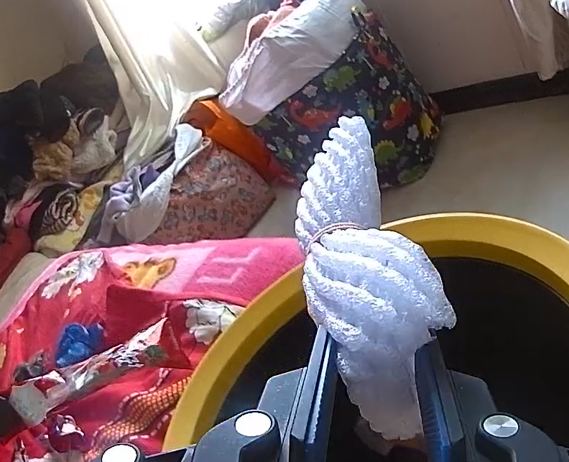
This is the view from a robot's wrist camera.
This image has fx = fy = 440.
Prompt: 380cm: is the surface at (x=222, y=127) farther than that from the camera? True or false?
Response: false

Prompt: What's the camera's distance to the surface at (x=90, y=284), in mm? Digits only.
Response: 582

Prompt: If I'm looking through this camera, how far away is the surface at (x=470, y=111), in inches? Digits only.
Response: 54.2

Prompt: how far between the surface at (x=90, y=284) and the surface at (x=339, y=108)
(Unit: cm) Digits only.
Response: 80.9

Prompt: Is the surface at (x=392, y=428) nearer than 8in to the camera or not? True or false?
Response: true

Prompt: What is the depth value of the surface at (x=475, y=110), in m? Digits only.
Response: 1.365

